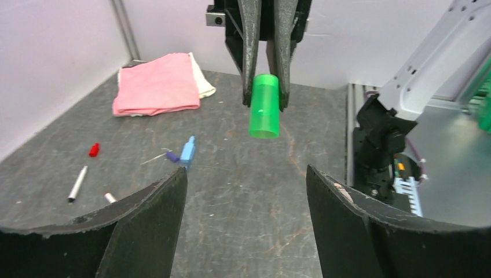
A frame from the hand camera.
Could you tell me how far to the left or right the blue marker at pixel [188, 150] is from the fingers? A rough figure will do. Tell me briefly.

Maybe 13 cm left.

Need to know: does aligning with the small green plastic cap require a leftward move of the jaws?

No.

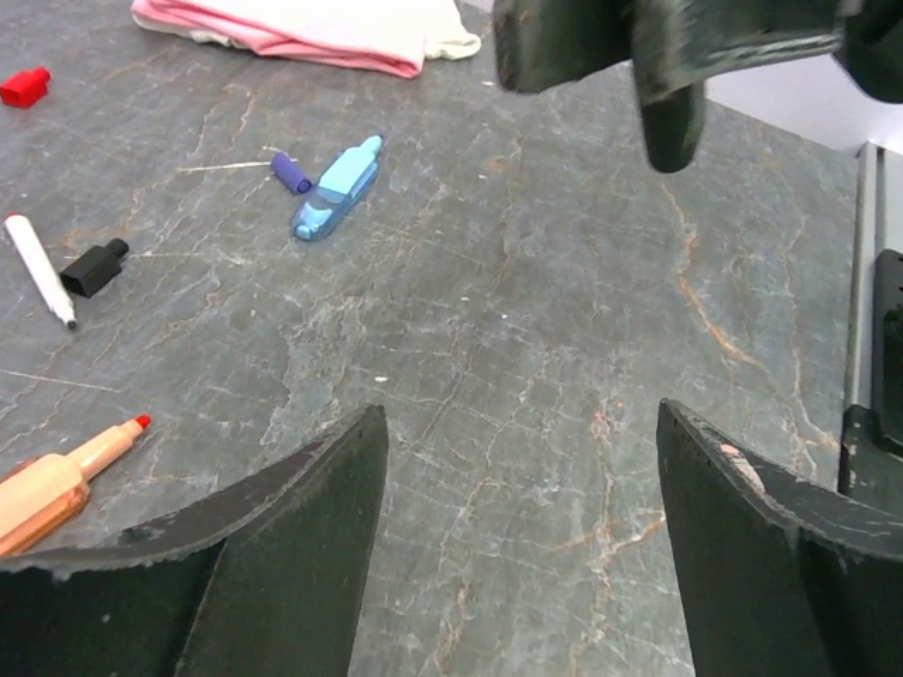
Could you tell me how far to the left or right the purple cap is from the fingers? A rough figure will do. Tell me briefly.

Maybe 15 cm left.

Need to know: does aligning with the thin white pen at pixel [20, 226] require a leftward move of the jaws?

Yes.

